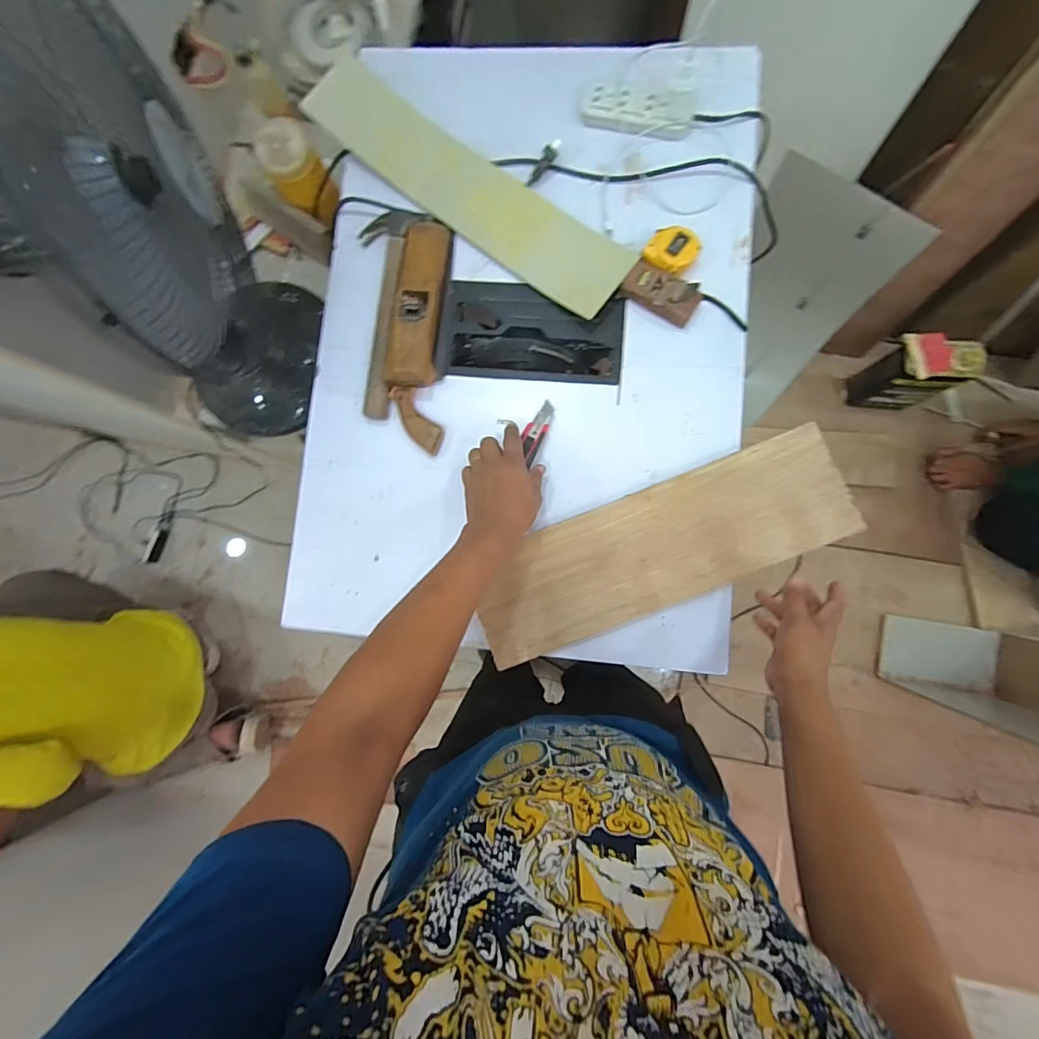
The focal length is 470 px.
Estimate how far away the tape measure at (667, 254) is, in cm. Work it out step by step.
Edge pixels: (687, 228), (659, 270)
True span ~ 6.8 cm
Apparent span = sqrt((687 - 659)**2 + (270 - 228)**2) = 50 px
Distance from the camera = focal length * true span / apparent span = 470 * 6.8 / 50 = 63.9 cm
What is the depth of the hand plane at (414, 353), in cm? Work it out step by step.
Edge pixels: (425, 222), (416, 445)
True span ~ 31.5 cm
Apparent span = sqrt((425 - 416)**2 + (445 - 222)**2) = 223 px
Distance from the camera = focal length * true span / apparent span = 470 * 31.5 / 223 = 66.4 cm
